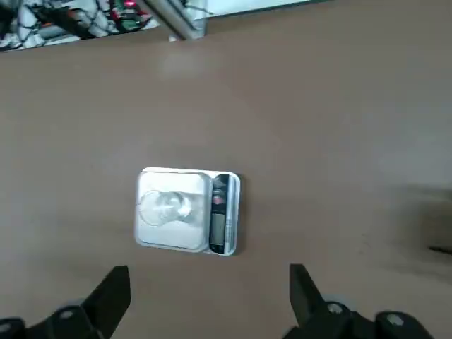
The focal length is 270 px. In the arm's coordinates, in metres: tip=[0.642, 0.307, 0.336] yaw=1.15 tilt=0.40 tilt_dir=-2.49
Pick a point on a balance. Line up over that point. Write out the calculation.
Balance: at (221, 215)
Where the gripper would land: (291, 215)
Offset right in the picture ~ -0.118 m
Offset up in the picture ~ 0.000 m
Picture right, in the arm's axes = (cos(yaw), sin(yaw)) = (cos(1.15), sin(1.15)) = (0.408, 0.913)
Picture up, in the arm's axes = (-sin(yaw), cos(yaw)) = (-0.913, 0.408)
Move = offset right * picture right + offset up * picture up = -0.118 * (0.408, 0.913) + 0.000 * (-0.913, 0.408) = (-0.048, -0.108) m
New position = tip + move = (0.642, 0.307) + (-0.048, -0.108) = (0.594, 0.199) m
Distance to move = sqrt((-0.048)**2 + (-0.108)**2) = 0.118 m
Lined up already (within 0.02 m)? 0.118 >= 0.02, so no
